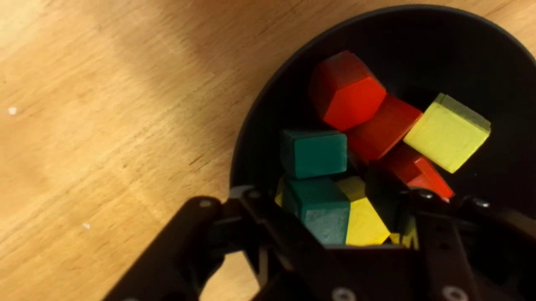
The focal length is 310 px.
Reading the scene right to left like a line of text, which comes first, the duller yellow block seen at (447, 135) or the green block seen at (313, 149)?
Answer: the duller yellow block
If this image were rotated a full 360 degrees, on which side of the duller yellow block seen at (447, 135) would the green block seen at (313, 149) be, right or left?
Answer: left
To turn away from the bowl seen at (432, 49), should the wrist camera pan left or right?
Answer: left
